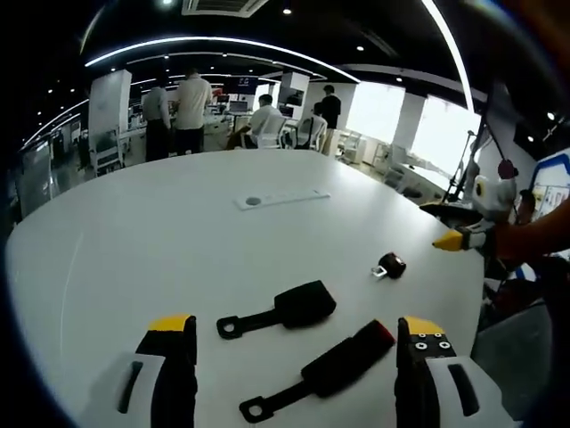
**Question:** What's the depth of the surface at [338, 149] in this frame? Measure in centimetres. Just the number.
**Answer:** 415

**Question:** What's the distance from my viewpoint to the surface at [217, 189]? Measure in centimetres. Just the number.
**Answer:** 51

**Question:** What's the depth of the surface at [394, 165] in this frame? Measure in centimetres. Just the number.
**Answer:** 229

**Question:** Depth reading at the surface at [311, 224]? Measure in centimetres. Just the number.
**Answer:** 44

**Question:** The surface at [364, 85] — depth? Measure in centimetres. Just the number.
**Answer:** 399

